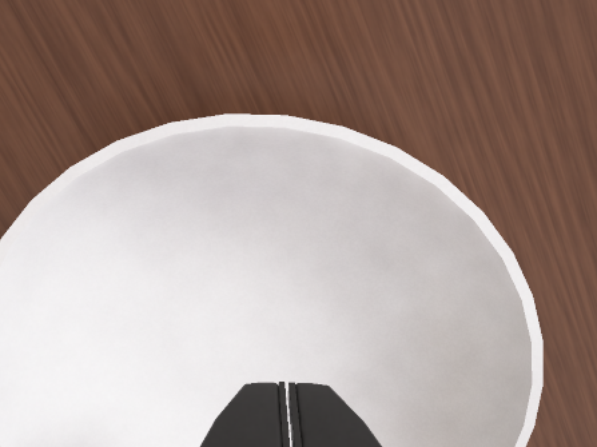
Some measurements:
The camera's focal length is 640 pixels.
Query: i need the depth for the bowl at 251,296
I need it in cm. No need to be exact.
Result: 21
Query: Which has more distance from the camera: pixel 136,346 or pixel 2,432?
Result: pixel 136,346
Query: What is the Euclidean distance between the bowl at 251,296 and pixel 12,84, in cm? No need to be exact.
Result: 10
Query: How far does pixel 12,84 lie from the point of view of this shot, in cm? No need to be exact.
Result: 19
Query: Need depth of pixel 23,144 from the camera. I need it in cm. No need to be exact.
Result: 20
Query: Find the distance between pixel 4,18 and the camera. I need it in cm. No need to be exact.
Result: 18
